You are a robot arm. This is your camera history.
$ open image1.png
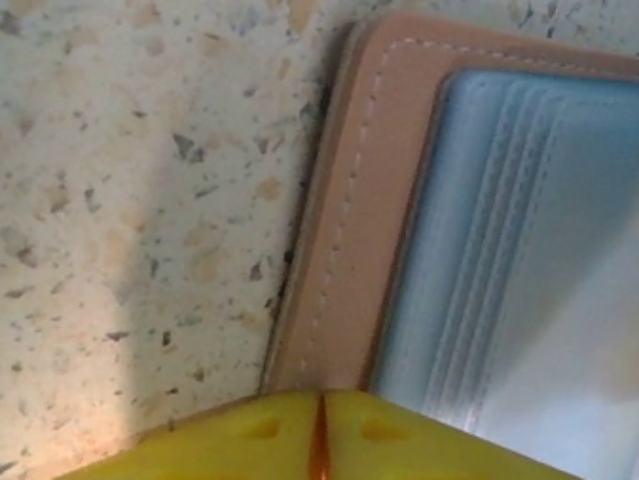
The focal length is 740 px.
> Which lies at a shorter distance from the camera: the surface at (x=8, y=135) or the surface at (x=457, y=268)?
the surface at (x=8, y=135)
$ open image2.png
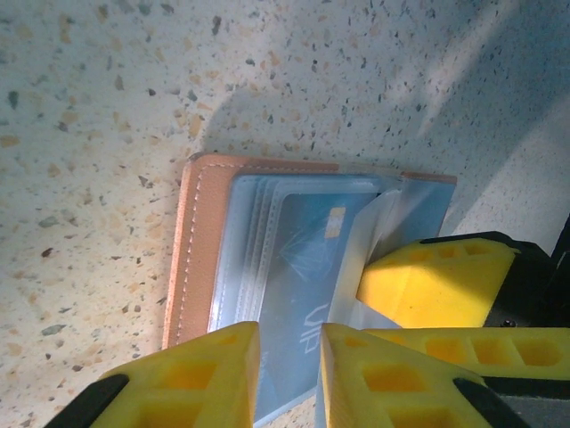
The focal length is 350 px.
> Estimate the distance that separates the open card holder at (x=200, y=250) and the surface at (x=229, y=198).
16 millimetres
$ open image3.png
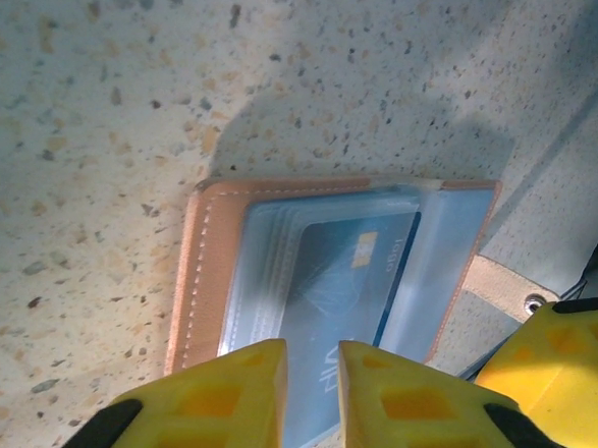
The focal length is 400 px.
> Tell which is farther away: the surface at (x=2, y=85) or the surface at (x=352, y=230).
the surface at (x=352, y=230)
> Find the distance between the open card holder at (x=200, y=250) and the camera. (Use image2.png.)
95 millimetres
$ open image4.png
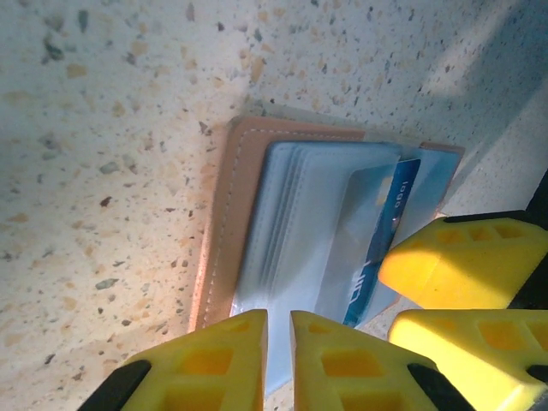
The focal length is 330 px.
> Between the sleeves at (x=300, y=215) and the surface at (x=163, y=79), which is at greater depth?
the sleeves at (x=300, y=215)
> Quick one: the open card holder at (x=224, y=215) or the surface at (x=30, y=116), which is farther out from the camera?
the open card holder at (x=224, y=215)
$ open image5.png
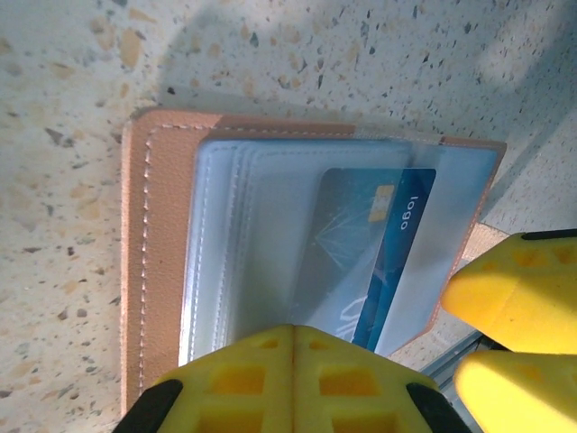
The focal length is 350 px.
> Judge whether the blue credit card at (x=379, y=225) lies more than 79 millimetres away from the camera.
yes
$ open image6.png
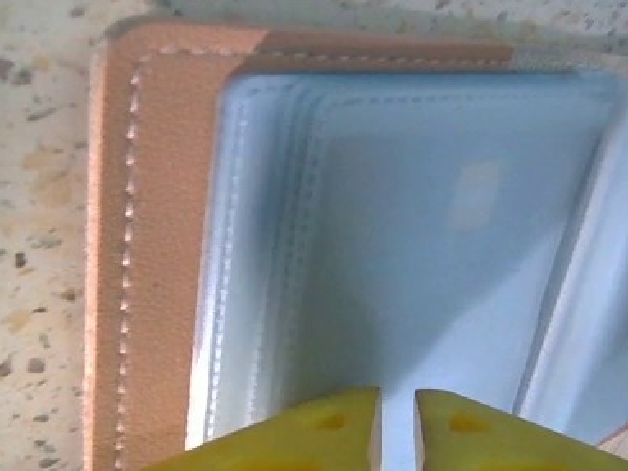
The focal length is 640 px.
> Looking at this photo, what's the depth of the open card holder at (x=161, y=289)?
77 millimetres
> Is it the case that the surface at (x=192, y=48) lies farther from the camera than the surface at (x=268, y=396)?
no
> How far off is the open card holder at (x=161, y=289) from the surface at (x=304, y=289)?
17 millimetres
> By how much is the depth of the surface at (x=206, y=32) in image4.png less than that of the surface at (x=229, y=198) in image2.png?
28 millimetres
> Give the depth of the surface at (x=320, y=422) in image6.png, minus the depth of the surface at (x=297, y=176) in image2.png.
-24 millimetres
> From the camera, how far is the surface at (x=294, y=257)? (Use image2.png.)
114 millimetres
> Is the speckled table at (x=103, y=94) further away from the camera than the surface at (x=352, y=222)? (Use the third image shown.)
no
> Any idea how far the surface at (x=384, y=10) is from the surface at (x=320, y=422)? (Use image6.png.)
53 millimetres
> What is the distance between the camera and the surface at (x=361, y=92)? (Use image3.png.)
108 millimetres
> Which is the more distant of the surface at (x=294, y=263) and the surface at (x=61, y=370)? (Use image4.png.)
the surface at (x=294, y=263)
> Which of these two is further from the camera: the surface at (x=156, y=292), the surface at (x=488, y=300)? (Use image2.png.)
the surface at (x=488, y=300)
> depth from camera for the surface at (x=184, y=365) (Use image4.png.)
66 millimetres
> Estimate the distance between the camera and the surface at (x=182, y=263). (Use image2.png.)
94 millimetres
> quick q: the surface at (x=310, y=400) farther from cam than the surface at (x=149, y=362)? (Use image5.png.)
no
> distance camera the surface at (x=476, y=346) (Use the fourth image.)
92 millimetres
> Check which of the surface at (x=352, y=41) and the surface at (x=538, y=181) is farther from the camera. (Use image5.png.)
the surface at (x=538, y=181)
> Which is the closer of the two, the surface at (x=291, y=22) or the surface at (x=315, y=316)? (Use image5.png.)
the surface at (x=291, y=22)
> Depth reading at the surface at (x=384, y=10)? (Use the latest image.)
81 millimetres
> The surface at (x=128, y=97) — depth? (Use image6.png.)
65 millimetres
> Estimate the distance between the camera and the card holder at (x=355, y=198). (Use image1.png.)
83 millimetres
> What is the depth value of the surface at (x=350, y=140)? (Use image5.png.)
87 millimetres
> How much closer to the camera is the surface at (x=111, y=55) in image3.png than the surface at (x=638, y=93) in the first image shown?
37 millimetres
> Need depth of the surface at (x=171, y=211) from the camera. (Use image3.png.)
84 millimetres
